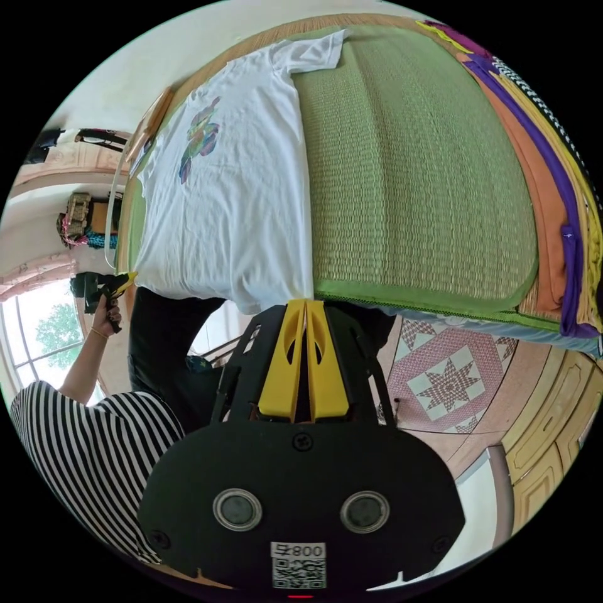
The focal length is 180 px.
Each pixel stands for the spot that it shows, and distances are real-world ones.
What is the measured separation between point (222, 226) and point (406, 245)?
249 millimetres

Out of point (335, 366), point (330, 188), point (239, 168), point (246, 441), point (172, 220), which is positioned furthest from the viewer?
point (172, 220)

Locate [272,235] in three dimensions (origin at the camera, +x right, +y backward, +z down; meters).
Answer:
(-0.038, -0.202, -0.088)

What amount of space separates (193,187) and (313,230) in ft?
0.930

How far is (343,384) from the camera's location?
68 millimetres

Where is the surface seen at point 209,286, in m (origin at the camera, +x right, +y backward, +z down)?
(-0.160, -0.273, -0.035)

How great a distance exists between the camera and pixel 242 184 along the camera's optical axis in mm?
211

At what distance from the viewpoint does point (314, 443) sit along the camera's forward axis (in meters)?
0.044

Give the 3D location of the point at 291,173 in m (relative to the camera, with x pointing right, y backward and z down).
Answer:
(-0.015, -0.177, -0.162)

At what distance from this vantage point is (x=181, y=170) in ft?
0.899

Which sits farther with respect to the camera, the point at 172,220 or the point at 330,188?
the point at 172,220

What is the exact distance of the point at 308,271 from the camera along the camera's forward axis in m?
0.184

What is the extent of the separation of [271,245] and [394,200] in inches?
5.78

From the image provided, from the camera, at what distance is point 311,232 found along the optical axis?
0.595 feet

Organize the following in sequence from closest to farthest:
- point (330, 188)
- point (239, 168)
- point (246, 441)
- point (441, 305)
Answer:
point (246, 441), point (441, 305), point (330, 188), point (239, 168)

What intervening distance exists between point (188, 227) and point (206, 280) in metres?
0.123

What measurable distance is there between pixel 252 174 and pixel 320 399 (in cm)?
27.4

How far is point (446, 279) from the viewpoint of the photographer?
0.135 meters

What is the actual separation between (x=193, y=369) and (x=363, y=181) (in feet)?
1.534

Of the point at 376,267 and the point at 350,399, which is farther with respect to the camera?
the point at 376,267

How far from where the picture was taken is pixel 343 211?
16.6 cm

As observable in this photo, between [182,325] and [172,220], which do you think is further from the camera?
[182,325]

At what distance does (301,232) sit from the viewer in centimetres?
18.5
